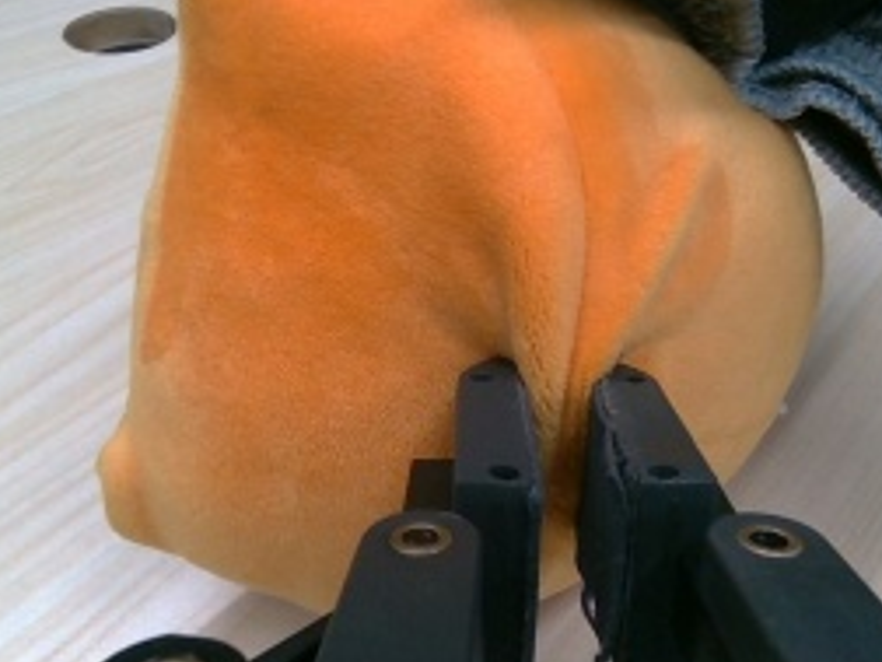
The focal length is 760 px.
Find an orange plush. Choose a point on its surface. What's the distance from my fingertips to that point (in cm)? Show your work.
Where the fingertips would meet: pixel (551, 435), depth ≈ 11.4 cm
Orange plush: pixel (474, 180), depth ≈ 8.9 cm
Ahead = object depth - fingertip depth = 8.9 - 11.4 = -2.5 cm
Right of the fingertips ≈ -1.1 cm
Down from the fingertips ≈ -3.1 cm
Distance = √(ahead² + right² + down²) = √((-2.5)² + (-1.1)² + (-3.1)²) = 4.1 cm
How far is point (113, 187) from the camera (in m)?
0.265
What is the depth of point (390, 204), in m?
0.093
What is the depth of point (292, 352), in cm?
9.9
